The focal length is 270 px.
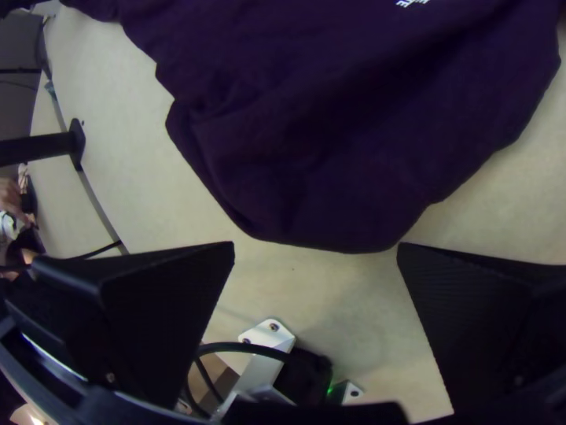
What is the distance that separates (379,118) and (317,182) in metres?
0.04

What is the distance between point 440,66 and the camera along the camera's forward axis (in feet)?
0.32

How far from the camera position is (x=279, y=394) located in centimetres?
15.4

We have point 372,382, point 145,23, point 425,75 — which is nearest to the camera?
point 425,75

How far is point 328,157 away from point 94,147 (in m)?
0.27

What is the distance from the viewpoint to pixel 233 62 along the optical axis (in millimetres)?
137

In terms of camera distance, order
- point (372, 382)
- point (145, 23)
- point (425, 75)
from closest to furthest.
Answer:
point (425, 75), point (145, 23), point (372, 382)

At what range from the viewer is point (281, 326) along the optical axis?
203 millimetres

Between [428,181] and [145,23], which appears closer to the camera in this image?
[428,181]

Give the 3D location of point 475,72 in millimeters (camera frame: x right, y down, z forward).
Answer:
(90, -64, 90)

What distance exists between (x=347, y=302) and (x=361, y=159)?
0.10 metres

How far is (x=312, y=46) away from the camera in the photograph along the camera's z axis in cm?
12.3

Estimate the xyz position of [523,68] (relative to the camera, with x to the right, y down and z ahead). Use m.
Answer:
(0.117, -0.068, 0.078)

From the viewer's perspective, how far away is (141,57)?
0.615 ft

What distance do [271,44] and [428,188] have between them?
114mm

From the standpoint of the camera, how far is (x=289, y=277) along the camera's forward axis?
187mm

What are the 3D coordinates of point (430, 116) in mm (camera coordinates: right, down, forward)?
(67, -43, 105)

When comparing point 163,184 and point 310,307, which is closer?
point 310,307

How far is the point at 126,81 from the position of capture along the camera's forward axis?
0.657 ft

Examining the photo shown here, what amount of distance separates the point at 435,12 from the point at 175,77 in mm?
156

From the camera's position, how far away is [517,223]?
11.8cm

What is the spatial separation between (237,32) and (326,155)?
0.09 m

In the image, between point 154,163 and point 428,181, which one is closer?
point 428,181
